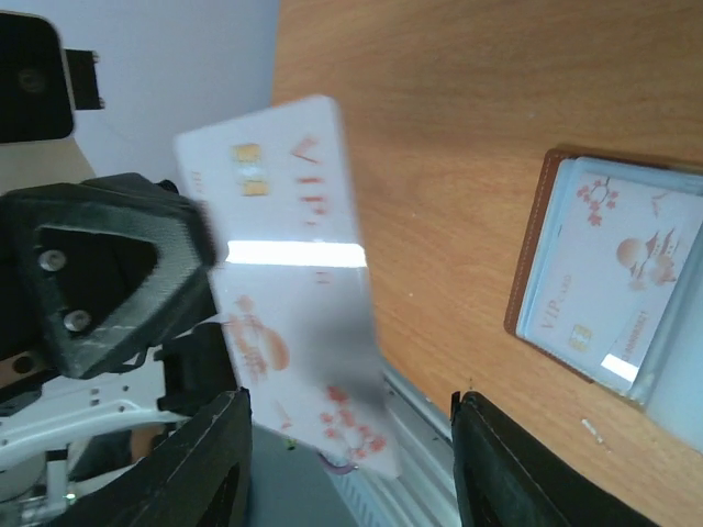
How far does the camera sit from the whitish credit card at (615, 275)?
7.2 in.
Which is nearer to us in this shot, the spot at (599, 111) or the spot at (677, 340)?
The spot at (677, 340).
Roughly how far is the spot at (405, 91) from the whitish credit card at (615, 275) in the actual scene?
8.4 in.
